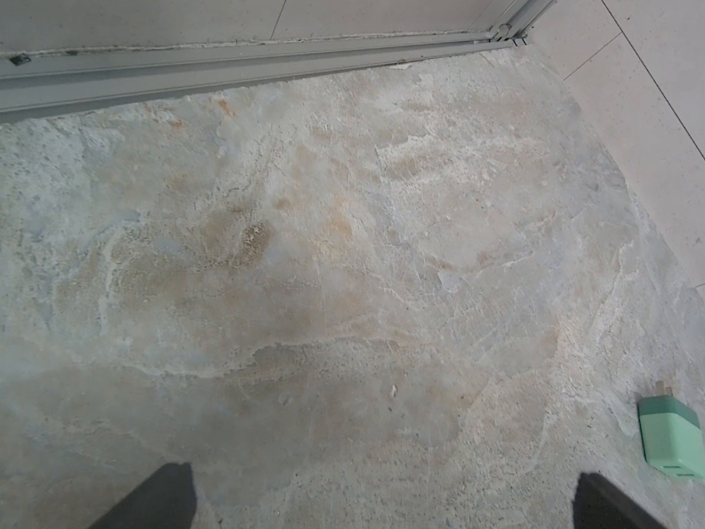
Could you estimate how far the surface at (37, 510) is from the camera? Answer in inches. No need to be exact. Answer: 5 inches
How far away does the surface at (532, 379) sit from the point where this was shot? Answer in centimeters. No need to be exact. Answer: 25 centimeters
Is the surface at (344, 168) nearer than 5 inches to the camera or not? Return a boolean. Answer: False
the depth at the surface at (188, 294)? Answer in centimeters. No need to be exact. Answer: 17 centimeters
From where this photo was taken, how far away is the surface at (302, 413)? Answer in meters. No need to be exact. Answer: 0.18 meters
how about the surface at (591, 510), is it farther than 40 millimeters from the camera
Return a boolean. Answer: True
